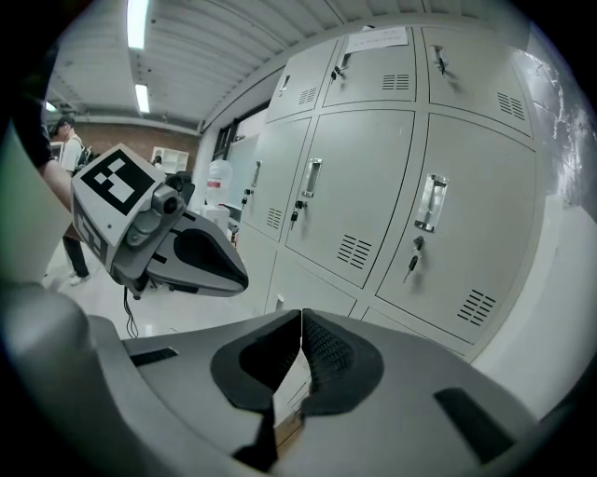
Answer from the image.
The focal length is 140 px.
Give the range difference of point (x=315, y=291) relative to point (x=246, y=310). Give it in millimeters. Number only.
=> -295
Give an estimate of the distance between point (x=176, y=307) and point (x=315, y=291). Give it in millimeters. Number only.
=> 1531
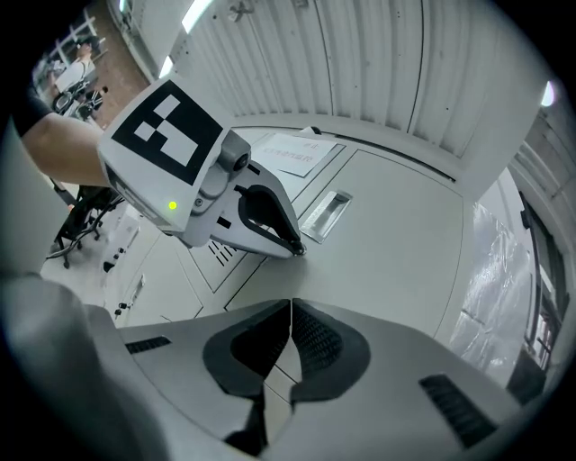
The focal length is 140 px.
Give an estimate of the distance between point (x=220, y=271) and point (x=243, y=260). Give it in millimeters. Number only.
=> 46
